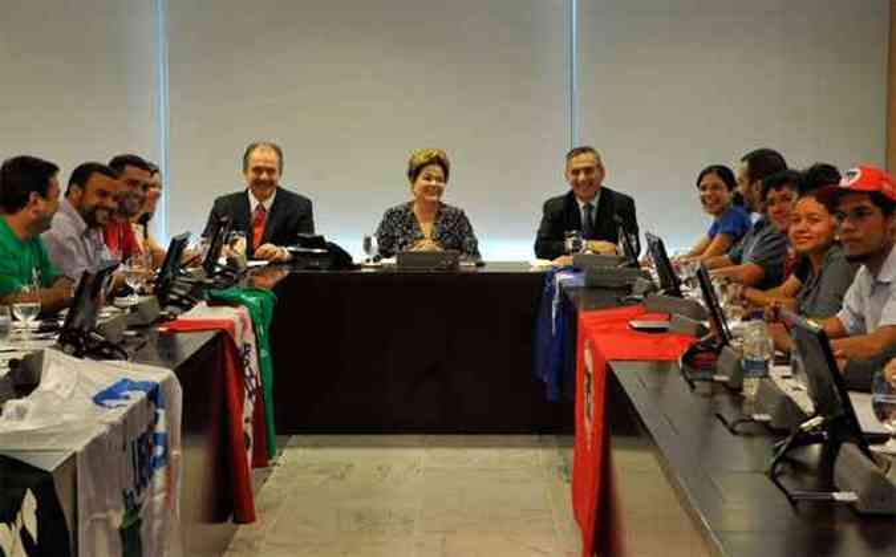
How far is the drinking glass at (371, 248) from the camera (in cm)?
625.4
